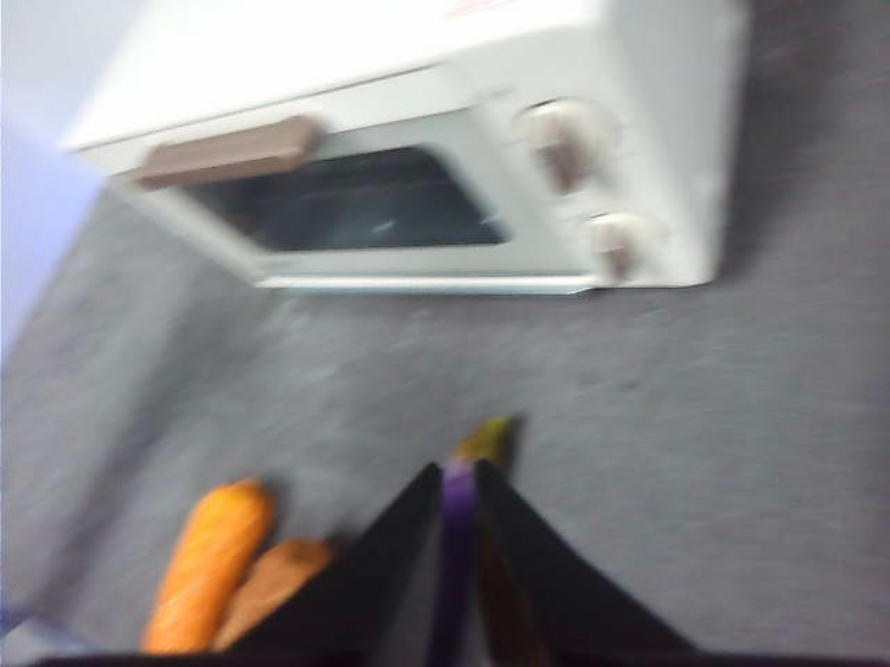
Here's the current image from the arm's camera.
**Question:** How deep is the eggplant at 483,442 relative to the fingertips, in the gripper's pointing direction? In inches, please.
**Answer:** 8.6 inches.

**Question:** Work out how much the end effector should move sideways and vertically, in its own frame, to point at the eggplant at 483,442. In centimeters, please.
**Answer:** Right 1.6 centimeters; down 12.4 centimeters.

